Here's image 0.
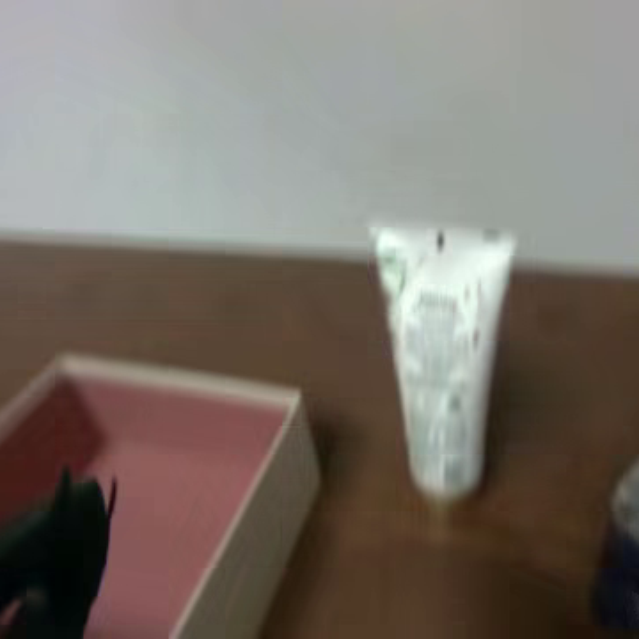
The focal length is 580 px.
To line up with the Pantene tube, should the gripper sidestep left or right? right
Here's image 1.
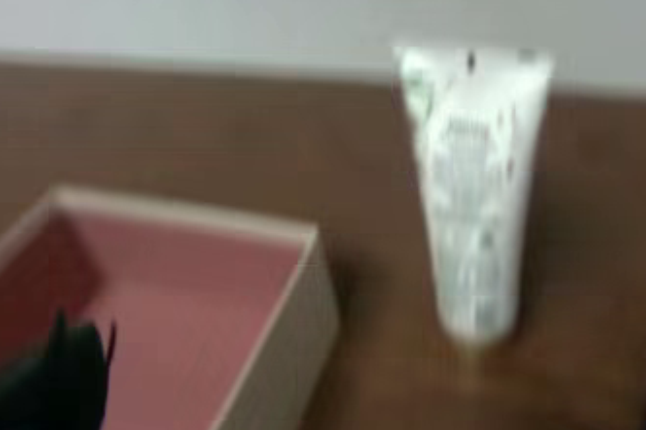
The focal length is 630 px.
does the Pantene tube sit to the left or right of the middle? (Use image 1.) right
